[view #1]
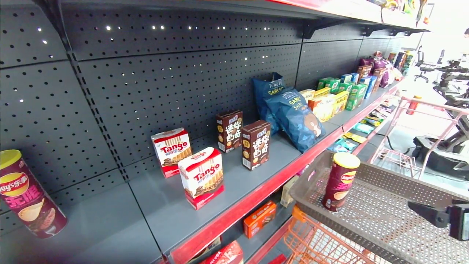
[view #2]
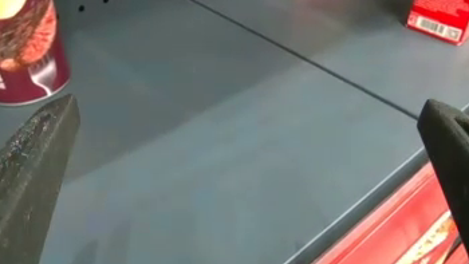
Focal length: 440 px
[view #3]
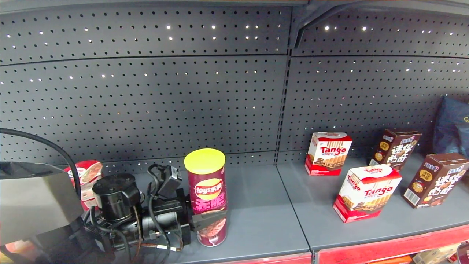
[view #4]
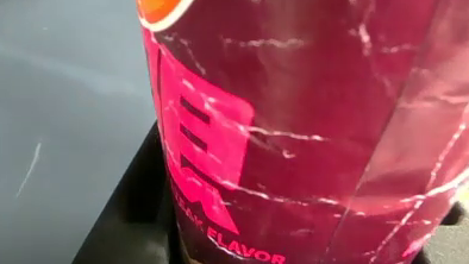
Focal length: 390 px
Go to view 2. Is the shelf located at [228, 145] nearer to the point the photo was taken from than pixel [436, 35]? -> Yes
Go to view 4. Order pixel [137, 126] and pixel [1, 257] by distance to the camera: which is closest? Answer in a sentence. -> The closer one is pixel [1, 257].
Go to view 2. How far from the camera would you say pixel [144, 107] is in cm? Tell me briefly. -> 29.9 centimetres.
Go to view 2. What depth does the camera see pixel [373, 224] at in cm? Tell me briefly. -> About 24.4 centimetres from the camera.
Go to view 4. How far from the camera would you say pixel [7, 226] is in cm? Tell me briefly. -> Maybe 15.7 centimetres.
